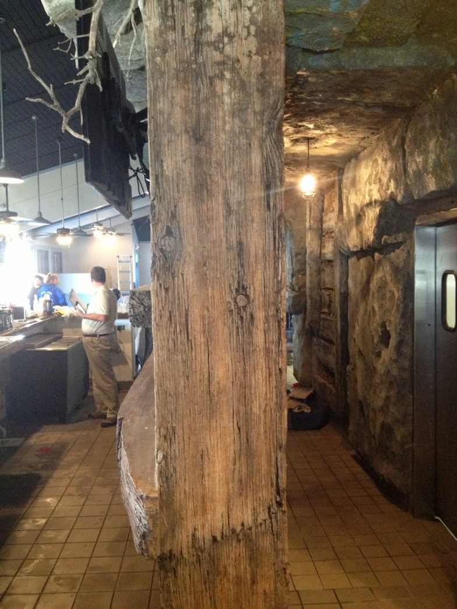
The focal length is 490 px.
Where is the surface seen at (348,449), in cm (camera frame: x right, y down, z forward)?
(123, 149, 499)

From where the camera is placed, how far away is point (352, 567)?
3053 mm

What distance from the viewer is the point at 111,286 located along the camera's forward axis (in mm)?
16266

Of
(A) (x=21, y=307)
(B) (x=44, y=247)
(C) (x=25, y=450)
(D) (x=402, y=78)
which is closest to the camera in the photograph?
(D) (x=402, y=78)

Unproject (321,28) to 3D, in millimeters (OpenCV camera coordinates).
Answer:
(363, -1076, 1897)

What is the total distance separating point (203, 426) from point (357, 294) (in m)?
3.36

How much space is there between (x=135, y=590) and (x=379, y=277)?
2.79 m

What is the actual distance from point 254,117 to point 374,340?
298cm

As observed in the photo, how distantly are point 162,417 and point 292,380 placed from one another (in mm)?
6569

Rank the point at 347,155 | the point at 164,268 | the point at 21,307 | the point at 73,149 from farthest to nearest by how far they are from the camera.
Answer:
the point at 73,149 → the point at 21,307 → the point at 347,155 → the point at 164,268

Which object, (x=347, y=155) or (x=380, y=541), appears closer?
(x=380, y=541)

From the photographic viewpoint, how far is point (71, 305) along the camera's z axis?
1191cm

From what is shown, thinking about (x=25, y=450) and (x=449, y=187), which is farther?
(x=25, y=450)

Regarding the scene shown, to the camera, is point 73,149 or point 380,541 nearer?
point 380,541

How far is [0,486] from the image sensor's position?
428 cm

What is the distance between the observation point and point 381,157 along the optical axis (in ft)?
11.5

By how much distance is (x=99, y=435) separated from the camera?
18.3 ft

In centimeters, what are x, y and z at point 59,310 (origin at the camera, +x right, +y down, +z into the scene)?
(-270, 10, 776)

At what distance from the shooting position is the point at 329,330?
5883 mm

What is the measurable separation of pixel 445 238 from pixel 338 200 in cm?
192

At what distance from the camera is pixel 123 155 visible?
377 cm

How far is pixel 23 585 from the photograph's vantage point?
294 cm

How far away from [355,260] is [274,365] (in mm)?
3333
